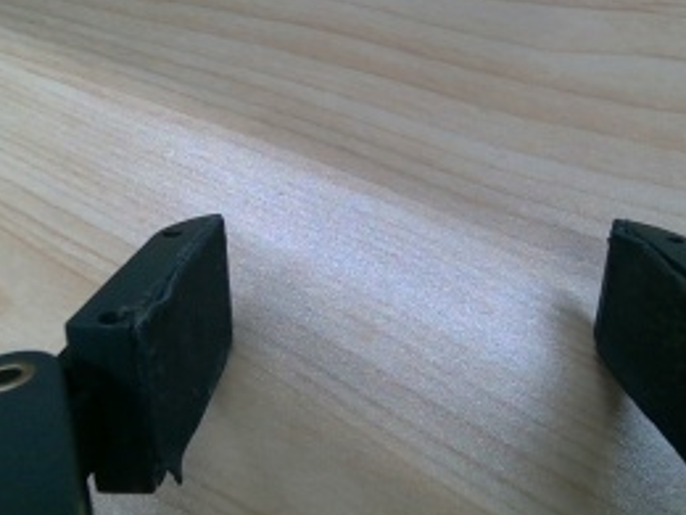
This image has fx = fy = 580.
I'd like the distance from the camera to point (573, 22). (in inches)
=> approximately 5.5 in
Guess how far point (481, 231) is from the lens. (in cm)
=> approximately 11.4 cm
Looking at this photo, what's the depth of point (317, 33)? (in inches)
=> approximately 5.5 in
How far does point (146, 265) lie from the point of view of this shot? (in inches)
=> approximately 3.0 in
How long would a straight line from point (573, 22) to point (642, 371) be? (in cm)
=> approximately 9.8 cm
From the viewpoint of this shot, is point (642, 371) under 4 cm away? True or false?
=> false
